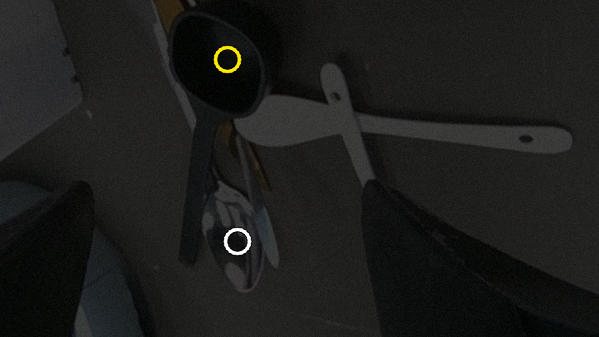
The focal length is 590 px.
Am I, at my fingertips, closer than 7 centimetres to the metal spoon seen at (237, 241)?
No
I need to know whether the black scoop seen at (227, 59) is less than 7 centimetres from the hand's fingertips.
No
